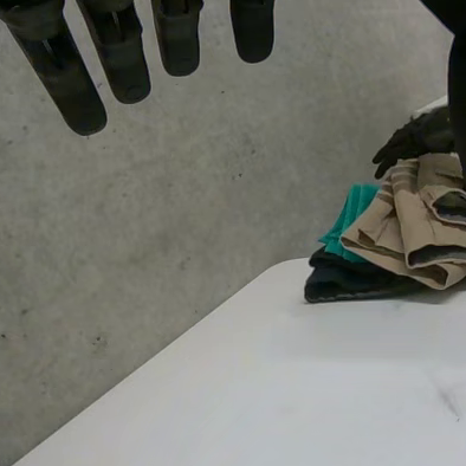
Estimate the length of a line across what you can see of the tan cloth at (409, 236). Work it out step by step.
Physical span: about 15.3 cm
Endpoints: (392, 169), (420, 280)
Span in pixels = sqrt((420 - 392)^2 + (280 - 169)^2) = 114 px
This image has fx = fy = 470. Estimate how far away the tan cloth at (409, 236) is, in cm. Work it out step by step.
Depth = focal length * physical span / span in pixels = 470 * 15.3 / 114 = 63.1 cm
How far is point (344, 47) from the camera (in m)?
1.424
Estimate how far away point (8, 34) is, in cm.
66.7
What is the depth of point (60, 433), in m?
0.629
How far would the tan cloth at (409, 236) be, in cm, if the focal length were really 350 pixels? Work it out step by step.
Depth = focal length * physical span / span in pixels = 350 * 15.3 / 114 = 47.0 cm
